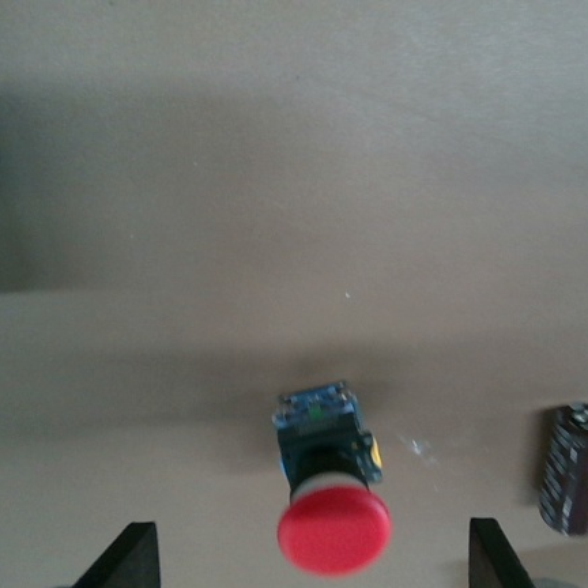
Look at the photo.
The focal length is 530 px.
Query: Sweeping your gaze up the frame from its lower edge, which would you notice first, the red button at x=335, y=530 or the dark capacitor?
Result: the red button
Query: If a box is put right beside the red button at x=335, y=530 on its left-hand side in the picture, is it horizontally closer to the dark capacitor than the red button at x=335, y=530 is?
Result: no
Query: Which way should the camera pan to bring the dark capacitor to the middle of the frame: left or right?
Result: right
